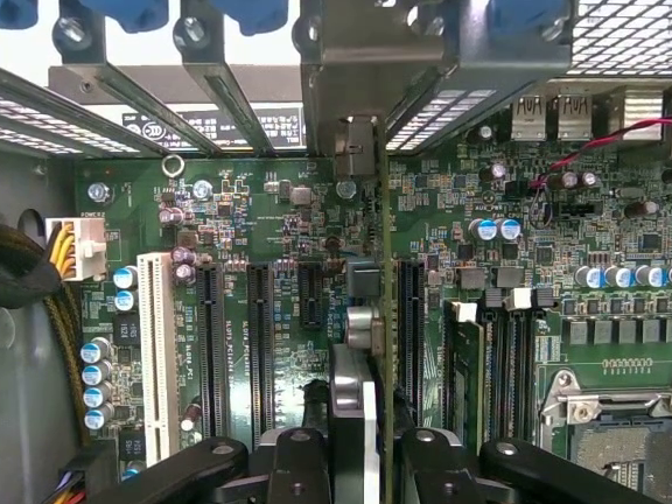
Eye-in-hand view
nearest pick (the spot at pixel [572, 26], the motherboard located at [516, 261]): spot at pixel [572, 26]
the spot at pixel [488, 432] depth value (centimetres): 19.5
measured depth of the spot at pixel [317, 162] (centimetres): 18.6
nearer the camera, the spot at pixel [481, 497] or the spot at pixel [572, 379]: spot at pixel [481, 497]
